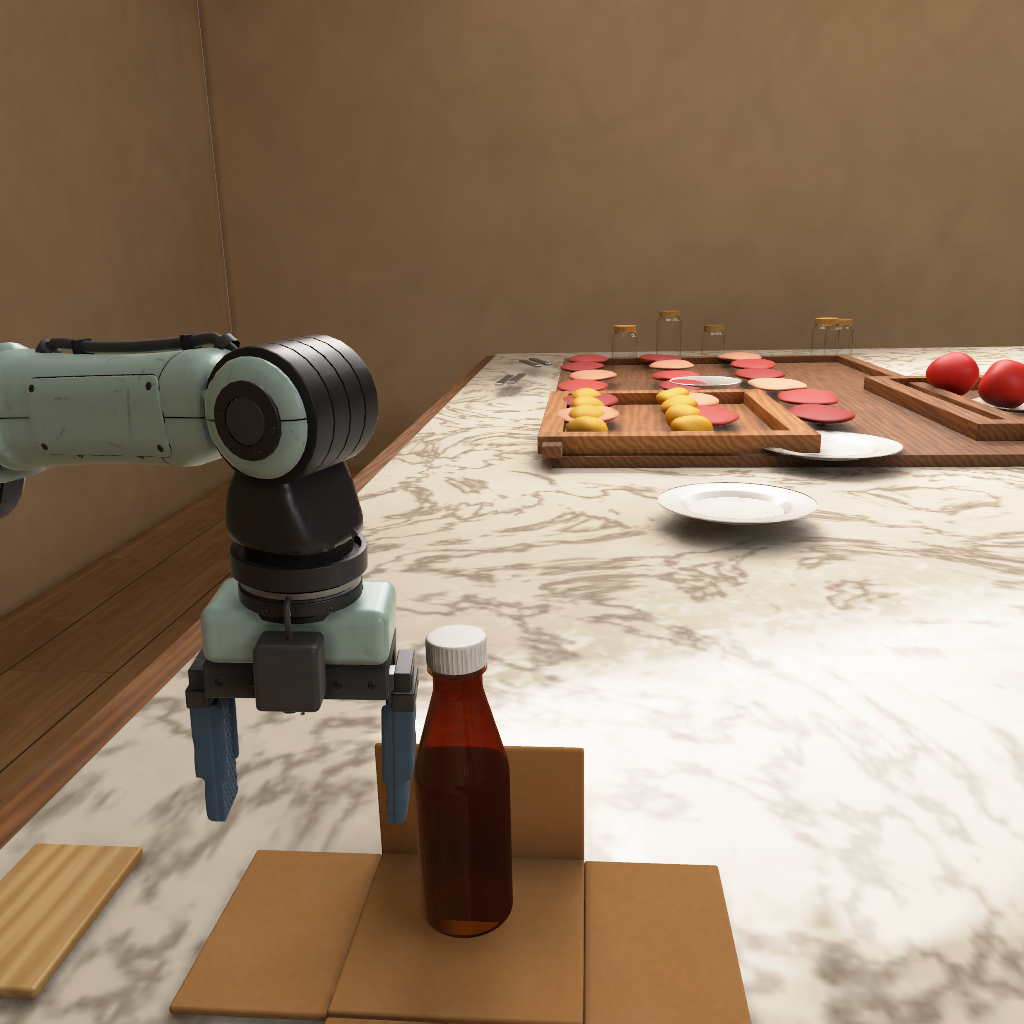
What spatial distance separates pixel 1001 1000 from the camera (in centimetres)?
49.4

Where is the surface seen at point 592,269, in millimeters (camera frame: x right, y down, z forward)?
(499, -1504, 5533)

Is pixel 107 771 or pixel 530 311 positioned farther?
pixel 530 311

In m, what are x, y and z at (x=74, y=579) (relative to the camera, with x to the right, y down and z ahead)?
(-1.945, 0.300, 3.968)

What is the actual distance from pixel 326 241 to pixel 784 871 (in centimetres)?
555.1

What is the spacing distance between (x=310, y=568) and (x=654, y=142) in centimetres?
544.1

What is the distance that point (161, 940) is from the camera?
552 millimetres

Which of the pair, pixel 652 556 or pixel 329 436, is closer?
pixel 329 436

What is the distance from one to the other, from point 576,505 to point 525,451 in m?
0.470

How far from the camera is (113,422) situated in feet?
1.509

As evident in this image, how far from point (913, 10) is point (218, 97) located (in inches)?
160.61

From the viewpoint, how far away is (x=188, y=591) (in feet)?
12.424

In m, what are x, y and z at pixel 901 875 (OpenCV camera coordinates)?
(0.260, 0.242, 0.595)

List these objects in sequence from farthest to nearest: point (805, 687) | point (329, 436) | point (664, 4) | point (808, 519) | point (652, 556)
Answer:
point (664, 4), point (808, 519), point (652, 556), point (805, 687), point (329, 436)

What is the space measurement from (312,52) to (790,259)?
313.0 cm

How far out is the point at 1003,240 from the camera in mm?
5295

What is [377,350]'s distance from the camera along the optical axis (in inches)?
227.55

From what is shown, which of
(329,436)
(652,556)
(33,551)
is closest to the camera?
(329,436)

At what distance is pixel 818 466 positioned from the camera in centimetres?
175.2

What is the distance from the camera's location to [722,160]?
530.5 centimetres

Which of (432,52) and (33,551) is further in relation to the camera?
(432,52)

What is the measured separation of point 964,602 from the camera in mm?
1059

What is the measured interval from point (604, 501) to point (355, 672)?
1.110 m
